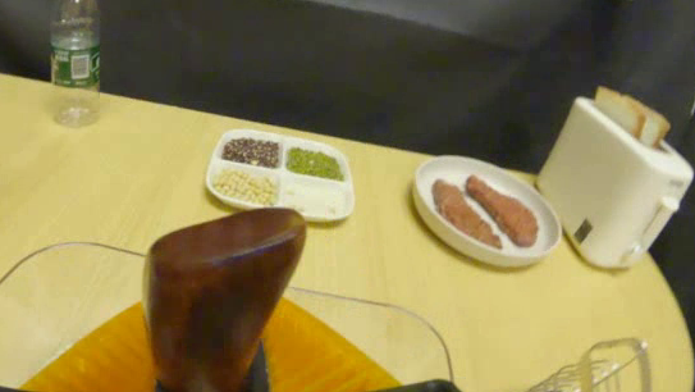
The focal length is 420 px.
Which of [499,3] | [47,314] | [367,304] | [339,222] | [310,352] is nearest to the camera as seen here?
[310,352]

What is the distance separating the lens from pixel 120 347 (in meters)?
0.100

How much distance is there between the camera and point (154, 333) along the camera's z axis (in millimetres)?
79

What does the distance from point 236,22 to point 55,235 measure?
43.4 centimetres

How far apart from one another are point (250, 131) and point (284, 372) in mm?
445

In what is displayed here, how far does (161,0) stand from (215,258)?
23.11 inches

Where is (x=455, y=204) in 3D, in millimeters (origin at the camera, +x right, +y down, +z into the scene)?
(127, 14, 473)

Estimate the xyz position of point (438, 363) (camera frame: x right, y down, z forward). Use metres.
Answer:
(0.080, 0.144, 0.290)

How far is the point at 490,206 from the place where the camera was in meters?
0.490

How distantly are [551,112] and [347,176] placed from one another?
1.650ft

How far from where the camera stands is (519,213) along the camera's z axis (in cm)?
48.9

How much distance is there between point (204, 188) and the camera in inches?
15.41

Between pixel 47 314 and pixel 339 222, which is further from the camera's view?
pixel 339 222

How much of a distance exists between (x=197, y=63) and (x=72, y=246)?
1.331 ft

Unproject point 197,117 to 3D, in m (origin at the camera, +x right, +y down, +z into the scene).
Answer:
(-0.203, -0.122, 0.529)

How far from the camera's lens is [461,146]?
731 millimetres

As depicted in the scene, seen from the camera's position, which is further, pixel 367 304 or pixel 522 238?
pixel 522 238

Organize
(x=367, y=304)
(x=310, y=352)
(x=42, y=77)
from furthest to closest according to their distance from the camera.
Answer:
(x=42, y=77) → (x=367, y=304) → (x=310, y=352)

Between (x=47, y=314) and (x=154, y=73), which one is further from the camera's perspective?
(x=154, y=73)

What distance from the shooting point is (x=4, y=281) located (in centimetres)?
21.4

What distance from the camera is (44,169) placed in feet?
1.086

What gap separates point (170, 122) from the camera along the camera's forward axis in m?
0.496

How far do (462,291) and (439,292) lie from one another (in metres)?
0.026
